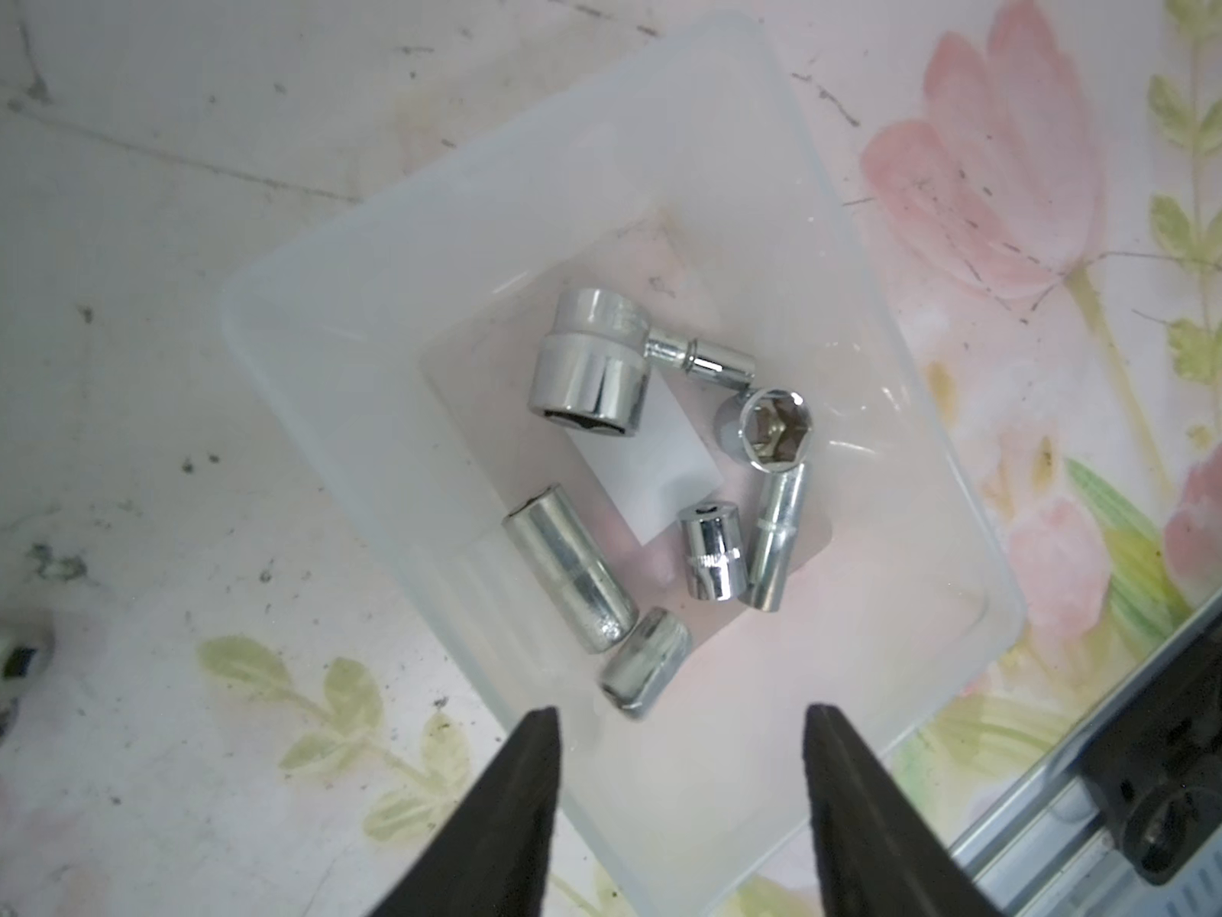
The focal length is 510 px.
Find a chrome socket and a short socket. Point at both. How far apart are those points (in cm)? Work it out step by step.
Chrome socket: at (653, 654), depth ≈ 15.5 cm
Short socket: at (709, 523), depth ≈ 16.0 cm
Offset across the image ≈ 4.0 cm
Depth offset = 16.0 - 15.5 = 0.5 cm
Straight-line distance = √(offset across the image² + depth offset²) = √(4.0² + 0.5²) = 4.0 cm
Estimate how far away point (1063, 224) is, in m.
0.21
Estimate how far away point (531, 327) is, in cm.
16.1
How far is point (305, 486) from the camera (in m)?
0.15
